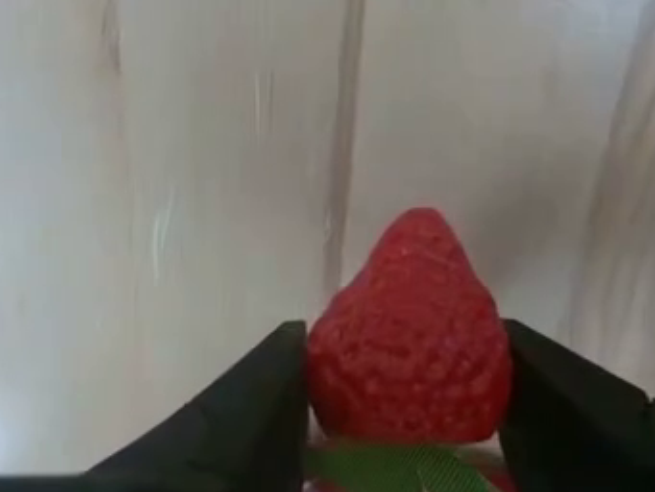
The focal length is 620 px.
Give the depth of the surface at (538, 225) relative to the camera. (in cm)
The surface at (538, 225) appears at a camera distance of 11 centimetres.
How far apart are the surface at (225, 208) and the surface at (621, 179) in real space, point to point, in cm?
The distance separating the surface at (225, 208) and the surface at (621, 179) is roughly 7 centimetres.
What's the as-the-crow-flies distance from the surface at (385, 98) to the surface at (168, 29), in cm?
The surface at (385, 98) and the surface at (168, 29) are 4 centimetres apart.
